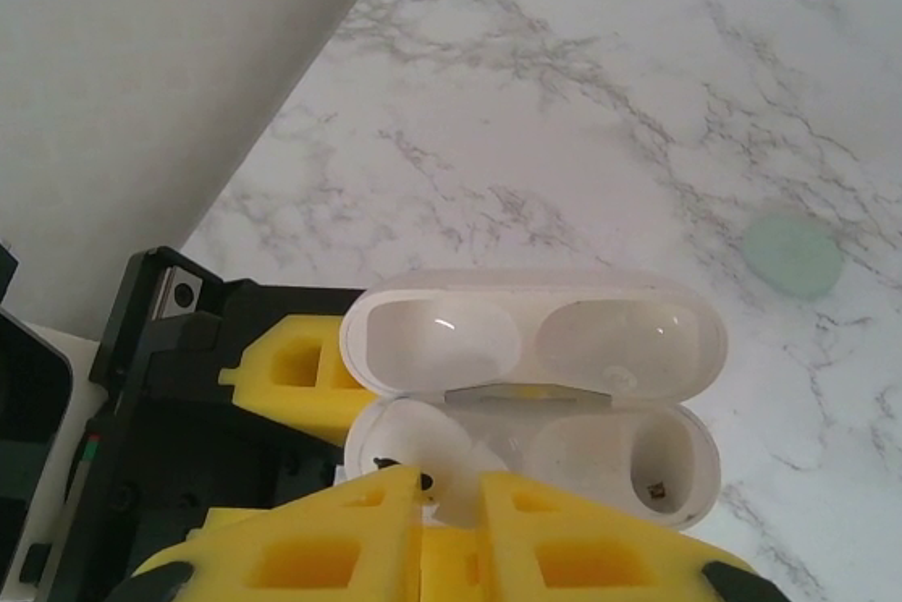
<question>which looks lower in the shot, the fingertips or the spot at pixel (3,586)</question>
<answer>the spot at pixel (3,586)</answer>
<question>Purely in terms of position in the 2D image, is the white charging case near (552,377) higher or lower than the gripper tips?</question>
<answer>higher</answer>
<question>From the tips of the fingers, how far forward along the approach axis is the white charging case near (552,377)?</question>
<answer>15 mm</answer>
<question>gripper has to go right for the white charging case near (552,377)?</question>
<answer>yes</answer>
